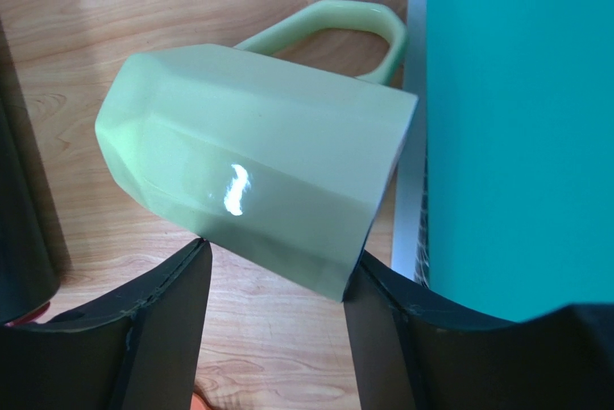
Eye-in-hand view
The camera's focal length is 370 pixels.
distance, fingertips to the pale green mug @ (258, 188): 0.043 meters
